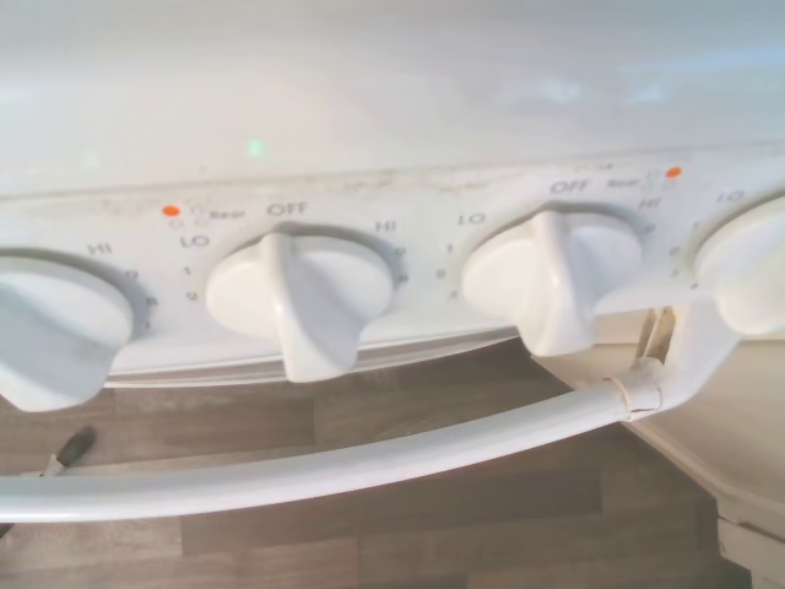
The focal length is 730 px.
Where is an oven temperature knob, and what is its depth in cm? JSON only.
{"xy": [303, 293], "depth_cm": 18.4}
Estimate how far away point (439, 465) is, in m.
0.289
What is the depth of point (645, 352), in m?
0.298
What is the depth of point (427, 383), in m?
1.099
